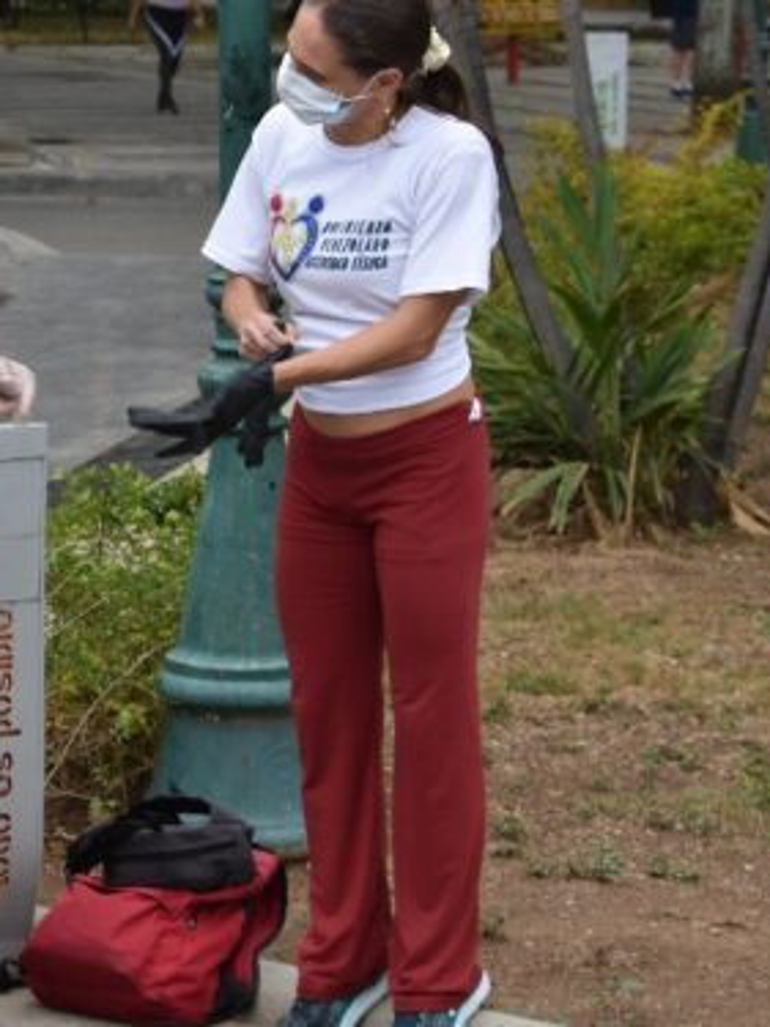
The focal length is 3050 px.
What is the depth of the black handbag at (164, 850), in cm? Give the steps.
Edge pixels: (77, 838), (264, 848)
Physical size ≈ 34.0 cm
Apparent size = sqrt((264 - 77)^2 + (848 - 838)^2) = 187 px
Depth = focal length * physical size / apparent size = 3050 * 34.0 / 187 = 554.5 cm
